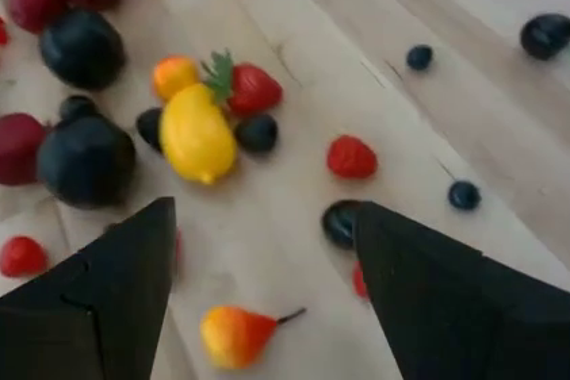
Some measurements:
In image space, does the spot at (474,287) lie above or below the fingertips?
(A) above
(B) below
B
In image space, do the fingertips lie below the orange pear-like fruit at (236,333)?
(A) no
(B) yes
A
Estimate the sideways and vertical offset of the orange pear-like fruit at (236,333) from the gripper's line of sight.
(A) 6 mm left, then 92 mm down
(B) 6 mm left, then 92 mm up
A
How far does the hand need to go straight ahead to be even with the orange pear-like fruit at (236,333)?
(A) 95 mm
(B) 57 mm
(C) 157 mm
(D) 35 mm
B
